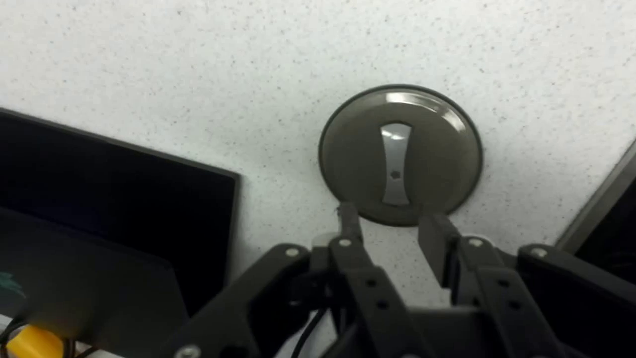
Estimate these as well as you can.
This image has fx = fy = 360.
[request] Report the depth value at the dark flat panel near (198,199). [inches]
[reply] 11.7
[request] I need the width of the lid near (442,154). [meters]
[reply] 0.117
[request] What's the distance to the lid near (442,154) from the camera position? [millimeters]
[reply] 260
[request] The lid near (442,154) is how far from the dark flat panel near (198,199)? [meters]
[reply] 0.193
